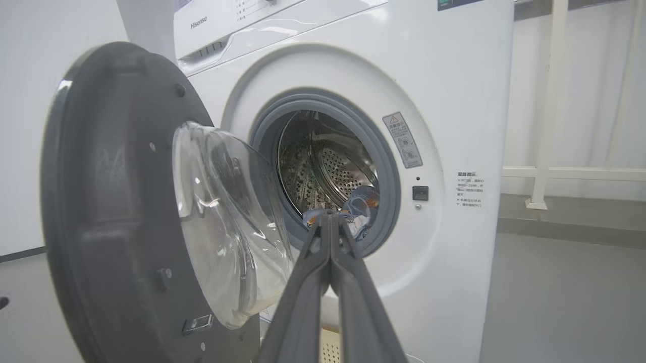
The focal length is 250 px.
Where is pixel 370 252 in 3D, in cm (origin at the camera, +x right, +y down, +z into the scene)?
(9.0, 9.6, 45.4)

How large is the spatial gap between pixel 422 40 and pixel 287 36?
19.5 cm

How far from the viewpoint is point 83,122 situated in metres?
0.158

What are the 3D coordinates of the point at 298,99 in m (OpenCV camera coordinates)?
(-0.039, -0.171, 0.418)

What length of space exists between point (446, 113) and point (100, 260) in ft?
1.129

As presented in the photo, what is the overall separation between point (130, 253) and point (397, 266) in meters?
0.389

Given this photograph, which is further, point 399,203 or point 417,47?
point 399,203

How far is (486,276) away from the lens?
1.115ft

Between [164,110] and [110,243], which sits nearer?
[110,243]

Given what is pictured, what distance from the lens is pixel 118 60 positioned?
20.3 centimetres

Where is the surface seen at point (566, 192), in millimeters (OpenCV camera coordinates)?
(1068, -33, 1037)

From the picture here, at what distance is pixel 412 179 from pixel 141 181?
1.062 ft

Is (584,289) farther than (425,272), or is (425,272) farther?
(584,289)

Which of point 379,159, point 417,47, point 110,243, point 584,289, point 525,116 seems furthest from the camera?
point 525,116

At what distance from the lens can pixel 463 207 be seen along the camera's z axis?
1.056ft

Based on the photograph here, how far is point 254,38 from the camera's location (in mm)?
395

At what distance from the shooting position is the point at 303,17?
1.114 ft

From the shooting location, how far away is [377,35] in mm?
297

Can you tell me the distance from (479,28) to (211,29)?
43.2 cm

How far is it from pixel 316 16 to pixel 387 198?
0.903ft

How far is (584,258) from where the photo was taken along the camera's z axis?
80.7 cm

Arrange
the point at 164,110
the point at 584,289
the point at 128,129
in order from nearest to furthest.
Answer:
the point at 128,129 < the point at 164,110 < the point at 584,289

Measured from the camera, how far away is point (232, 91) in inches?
18.35
